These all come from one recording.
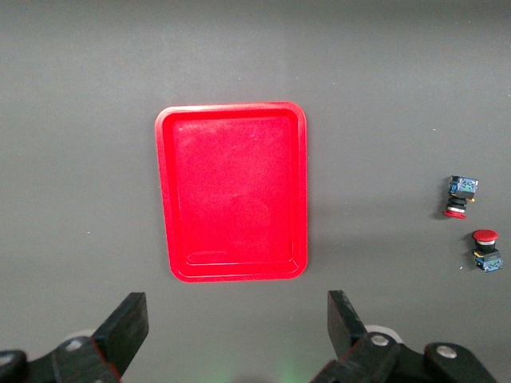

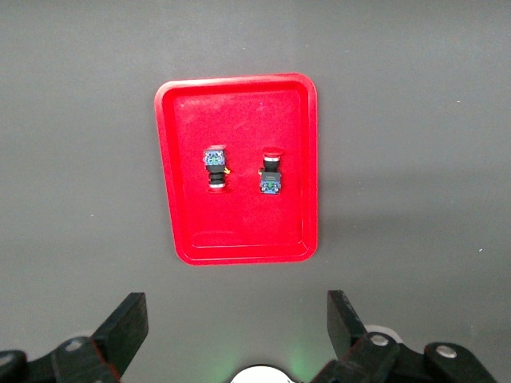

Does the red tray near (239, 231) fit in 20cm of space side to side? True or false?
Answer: False
